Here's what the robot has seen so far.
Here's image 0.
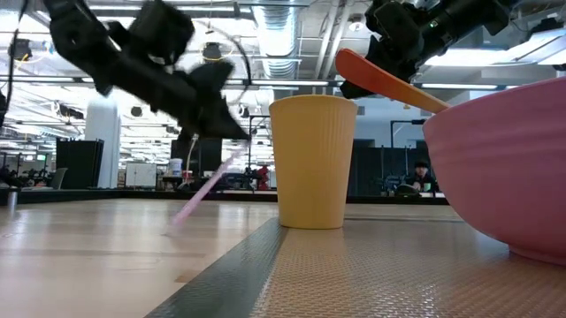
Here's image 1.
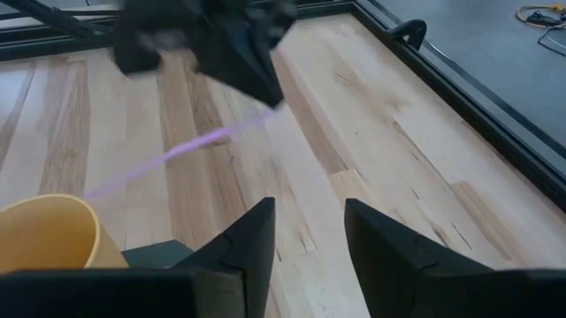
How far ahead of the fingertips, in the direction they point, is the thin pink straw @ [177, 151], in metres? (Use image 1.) 0.232 m
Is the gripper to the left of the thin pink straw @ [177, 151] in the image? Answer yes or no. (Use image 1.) no
